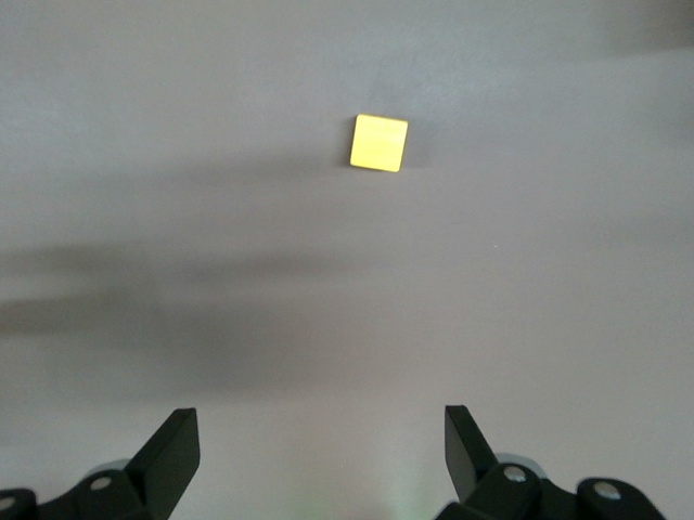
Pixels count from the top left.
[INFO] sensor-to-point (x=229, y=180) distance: 46.8 centimetres
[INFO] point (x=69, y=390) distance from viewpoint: 55.8 centimetres
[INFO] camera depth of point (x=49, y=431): 58.0 centimetres
